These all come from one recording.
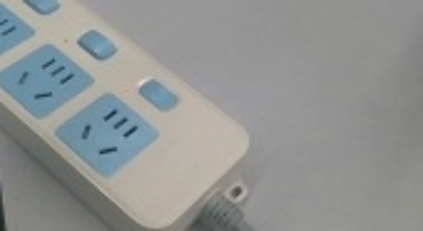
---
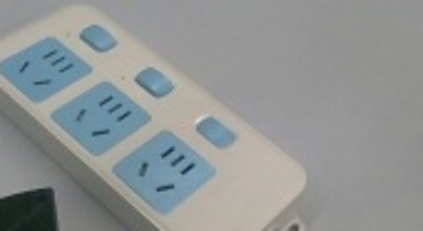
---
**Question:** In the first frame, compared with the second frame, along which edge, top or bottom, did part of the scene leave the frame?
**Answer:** Top.

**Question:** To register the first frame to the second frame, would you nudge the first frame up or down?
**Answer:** Down.

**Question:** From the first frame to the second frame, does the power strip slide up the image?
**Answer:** No.

